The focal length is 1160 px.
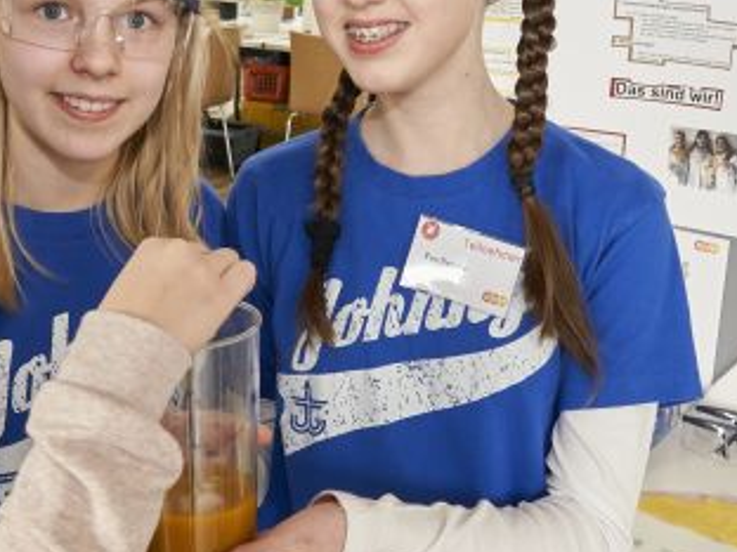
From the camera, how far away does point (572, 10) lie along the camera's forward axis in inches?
88.5

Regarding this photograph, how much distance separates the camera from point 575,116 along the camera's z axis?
7.51 feet

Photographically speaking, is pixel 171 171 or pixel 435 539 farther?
pixel 171 171

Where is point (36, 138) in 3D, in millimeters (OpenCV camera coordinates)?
(-396, -165, 1358)

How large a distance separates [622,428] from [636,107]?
1149 millimetres

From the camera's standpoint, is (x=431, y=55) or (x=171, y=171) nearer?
(x=431, y=55)

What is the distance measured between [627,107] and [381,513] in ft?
4.44

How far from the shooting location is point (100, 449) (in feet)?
2.61

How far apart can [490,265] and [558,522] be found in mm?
268

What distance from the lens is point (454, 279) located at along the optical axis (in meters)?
1.24

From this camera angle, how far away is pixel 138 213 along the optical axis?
1.39 metres

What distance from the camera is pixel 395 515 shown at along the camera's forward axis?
111 centimetres

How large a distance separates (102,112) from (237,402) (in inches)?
17.3

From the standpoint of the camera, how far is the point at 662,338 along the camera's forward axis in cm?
121

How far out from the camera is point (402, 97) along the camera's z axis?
1260 mm

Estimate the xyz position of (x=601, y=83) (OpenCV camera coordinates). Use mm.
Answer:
(455, -379, 2254)

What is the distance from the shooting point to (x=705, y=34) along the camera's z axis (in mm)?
2131

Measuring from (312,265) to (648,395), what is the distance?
0.38 metres

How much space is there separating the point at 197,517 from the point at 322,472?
30 cm

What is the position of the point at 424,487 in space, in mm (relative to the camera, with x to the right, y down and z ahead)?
(59, 226, 1275)
